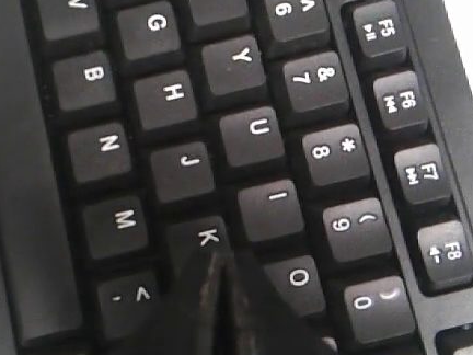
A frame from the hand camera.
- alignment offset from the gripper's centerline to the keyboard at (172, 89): left by 0.5 in / up by 1.8 in
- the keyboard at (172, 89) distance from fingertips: 2.2 in
